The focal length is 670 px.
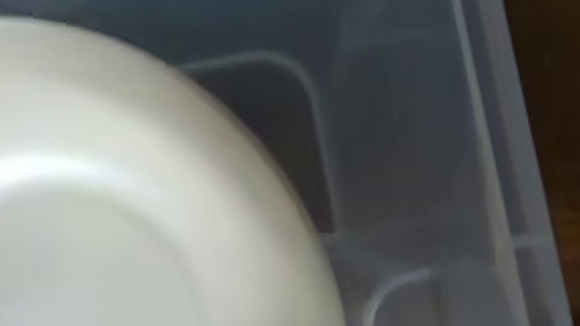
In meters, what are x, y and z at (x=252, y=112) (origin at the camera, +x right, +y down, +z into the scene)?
(-0.013, -0.018, 0.243)

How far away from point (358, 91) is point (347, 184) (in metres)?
0.03

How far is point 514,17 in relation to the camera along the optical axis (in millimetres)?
252

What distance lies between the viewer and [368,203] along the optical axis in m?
0.24

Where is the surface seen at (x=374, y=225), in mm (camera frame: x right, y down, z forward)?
(30, 23, 239)

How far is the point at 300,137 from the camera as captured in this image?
24.3 cm

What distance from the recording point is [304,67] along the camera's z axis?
0.803 feet

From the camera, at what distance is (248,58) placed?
0.24 metres

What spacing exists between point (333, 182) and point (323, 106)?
1.10 inches

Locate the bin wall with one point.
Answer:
(504, 73)

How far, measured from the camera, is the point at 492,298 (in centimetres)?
23.8

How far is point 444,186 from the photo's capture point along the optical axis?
242mm

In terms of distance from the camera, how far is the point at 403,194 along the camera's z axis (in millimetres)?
241
